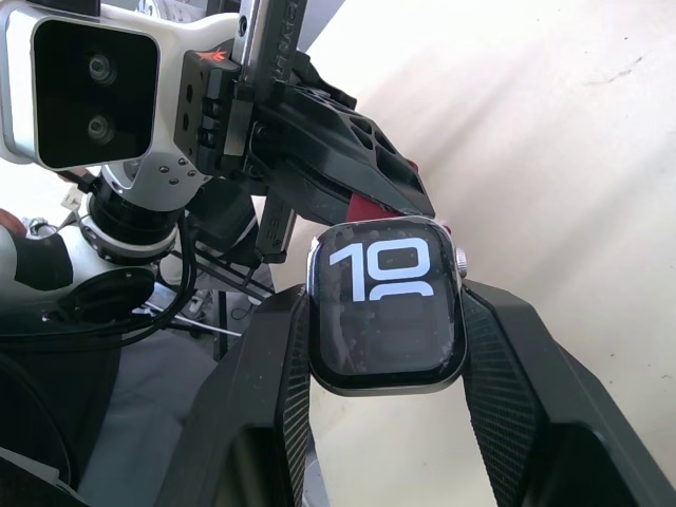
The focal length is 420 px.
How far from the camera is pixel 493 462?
0.07 m

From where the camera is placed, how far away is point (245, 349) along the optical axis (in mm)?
71

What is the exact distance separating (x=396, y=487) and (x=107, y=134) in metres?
0.17

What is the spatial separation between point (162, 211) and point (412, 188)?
188 mm

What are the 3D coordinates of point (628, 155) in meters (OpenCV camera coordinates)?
(0.119, -0.040, 0.169)

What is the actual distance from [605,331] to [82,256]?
0.29 m

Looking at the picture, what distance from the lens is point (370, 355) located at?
8.6 centimetres

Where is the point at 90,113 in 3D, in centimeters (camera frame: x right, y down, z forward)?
(-7.4, -4.1, 12.1)

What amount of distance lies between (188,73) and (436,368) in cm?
12.8

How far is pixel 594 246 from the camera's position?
0.16 meters

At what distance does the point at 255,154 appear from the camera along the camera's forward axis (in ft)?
0.46

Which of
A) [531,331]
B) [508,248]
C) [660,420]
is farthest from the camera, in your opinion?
[508,248]

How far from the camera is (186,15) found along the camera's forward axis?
0.17m

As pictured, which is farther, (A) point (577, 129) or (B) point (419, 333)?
(A) point (577, 129)

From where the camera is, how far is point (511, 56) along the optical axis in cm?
25.4

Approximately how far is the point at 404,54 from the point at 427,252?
0.33 meters

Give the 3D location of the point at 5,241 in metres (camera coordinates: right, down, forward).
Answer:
(-0.191, -0.006, 0.234)

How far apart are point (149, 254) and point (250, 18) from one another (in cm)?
19.6

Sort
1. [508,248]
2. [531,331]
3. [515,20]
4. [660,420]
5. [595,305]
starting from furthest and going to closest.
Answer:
[515,20] → [508,248] → [595,305] → [660,420] → [531,331]

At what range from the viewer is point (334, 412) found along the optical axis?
0.726 ft

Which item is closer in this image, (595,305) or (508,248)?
(595,305)

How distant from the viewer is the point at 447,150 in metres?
0.26

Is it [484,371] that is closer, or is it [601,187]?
[484,371]
